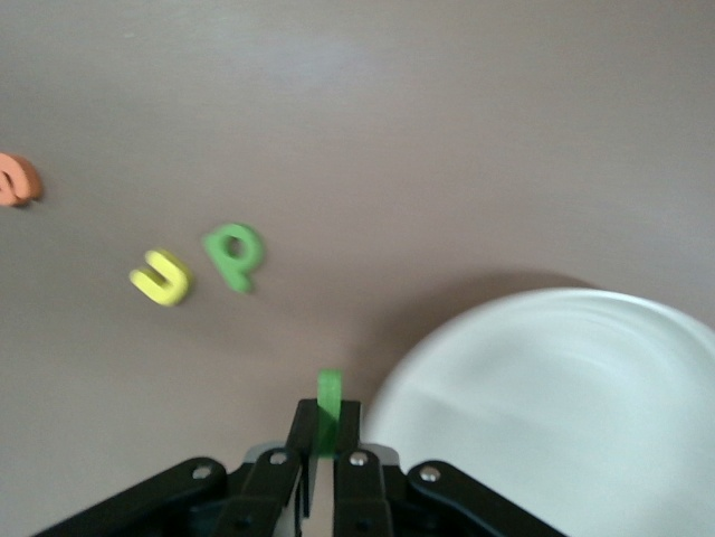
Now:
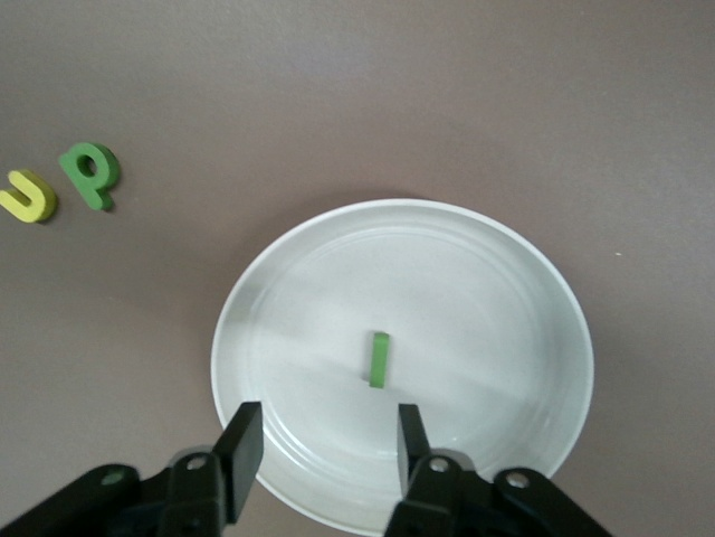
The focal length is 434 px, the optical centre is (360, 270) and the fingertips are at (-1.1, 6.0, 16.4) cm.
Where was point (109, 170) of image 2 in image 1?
[255, 251]
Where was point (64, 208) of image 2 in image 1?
[200, 290]
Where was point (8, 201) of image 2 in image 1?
[143, 283]
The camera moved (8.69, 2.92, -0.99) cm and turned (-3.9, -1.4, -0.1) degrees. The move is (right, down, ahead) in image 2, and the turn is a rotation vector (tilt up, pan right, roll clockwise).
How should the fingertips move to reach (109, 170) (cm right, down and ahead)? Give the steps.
In image 1: (255, 251)
Lens distortion: small
Without the rotation = (255, 251) rotated by (3.9, 1.4, 0.1) degrees = (266, 221)
Parallax in x = 266 - 109 = 157 px
Pixels from centre = 266 - 360 = -94 px
Depth = (focal length * move right - pixels from centre * move ahead) / parallax = (434 * 8.69 - (-94) * (-0.99)) / 157 = (3771.46 - 93.06) / 157 = 3678.4 / 157 = 23.4 cm
Right of the camera: about -13.7 cm
Down from the camera: about -5.4 cm
Offset = (right, down, depth) - fingertips = (-13.7, -5.4, 23.4) - (-1.1, 6.0, 16.4) = (-12.6, -11.4, 7.0) cm
If I closed now, would that point be between the fingertips? no
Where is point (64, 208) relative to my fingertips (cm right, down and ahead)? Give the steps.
In image 1: (200, 290)
Lens distortion: small
Without the rotation = (200, 290) rotated by (3.9, 1.4, 0.1) degrees = (212, 260)
Parallax in x = 212 - 64 = 148 px
Pixels from centre = 212 - 360 = -148 px
Depth = (focal length * move right - pixels from centre * move ahead) / parallax = (434 * 8.69 - (-148) * (-0.99)) / 148 = (3771.46 - 146.52) / 148 = 3624.94 / 148 = 24.5 cm
Right of the camera: about -16.9 cm
Down from the camera: about -3.5 cm
Offset = (right, down, depth) - fingertips = (-16.9, -3.5, 24.5) - (-1.1, 6.0, 16.4) = (-15.8, -9.5, 8.1) cm
If I closed now, would that point be between the fingertips? no
